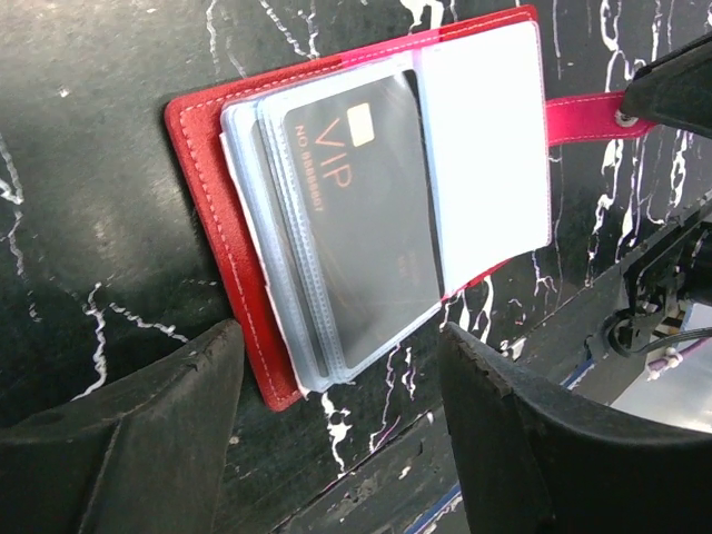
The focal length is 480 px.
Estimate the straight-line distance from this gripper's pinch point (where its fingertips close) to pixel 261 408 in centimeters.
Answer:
4.3

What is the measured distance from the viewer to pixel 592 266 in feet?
0.99

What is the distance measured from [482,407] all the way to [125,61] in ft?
0.37

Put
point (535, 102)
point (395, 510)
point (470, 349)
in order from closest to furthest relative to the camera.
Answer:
point (470, 349) < point (535, 102) < point (395, 510)

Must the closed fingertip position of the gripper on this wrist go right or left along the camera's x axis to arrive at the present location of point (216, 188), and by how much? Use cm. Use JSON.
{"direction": "left", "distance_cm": 3.2}

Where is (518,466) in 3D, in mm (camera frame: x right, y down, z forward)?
(27, 33, 80)

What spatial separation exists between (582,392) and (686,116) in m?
0.21

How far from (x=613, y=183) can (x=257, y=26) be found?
0.24m

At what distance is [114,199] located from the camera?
118mm

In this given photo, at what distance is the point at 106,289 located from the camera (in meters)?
0.12

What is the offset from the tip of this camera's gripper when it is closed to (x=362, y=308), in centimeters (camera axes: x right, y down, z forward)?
(0.8, -0.6, 0.8)

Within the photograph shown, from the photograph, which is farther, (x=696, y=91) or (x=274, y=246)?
(x=696, y=91)

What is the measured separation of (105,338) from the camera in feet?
0.41

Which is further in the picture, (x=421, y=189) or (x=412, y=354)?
(x=412, y=354)

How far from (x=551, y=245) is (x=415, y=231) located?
0.13 m

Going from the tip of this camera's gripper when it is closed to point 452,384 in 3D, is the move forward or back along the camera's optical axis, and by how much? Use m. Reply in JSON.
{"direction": "back", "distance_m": 0.021}

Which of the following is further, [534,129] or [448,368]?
[534,129]

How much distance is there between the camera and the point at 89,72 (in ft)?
0.36

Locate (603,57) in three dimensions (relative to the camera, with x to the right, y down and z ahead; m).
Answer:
(0.126, -0.107, 0.247)

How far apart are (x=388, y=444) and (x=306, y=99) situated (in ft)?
0.51

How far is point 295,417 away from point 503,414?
0.10 metres

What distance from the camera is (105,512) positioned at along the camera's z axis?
2.51 inches

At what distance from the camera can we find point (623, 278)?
34.0 centimetres

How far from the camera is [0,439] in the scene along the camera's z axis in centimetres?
4.4

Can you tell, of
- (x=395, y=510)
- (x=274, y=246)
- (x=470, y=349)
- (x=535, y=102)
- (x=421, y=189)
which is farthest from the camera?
(x=395, y=510)

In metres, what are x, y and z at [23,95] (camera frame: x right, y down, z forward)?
(-0.072, -0.037, 0.102)

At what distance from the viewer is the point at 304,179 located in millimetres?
133
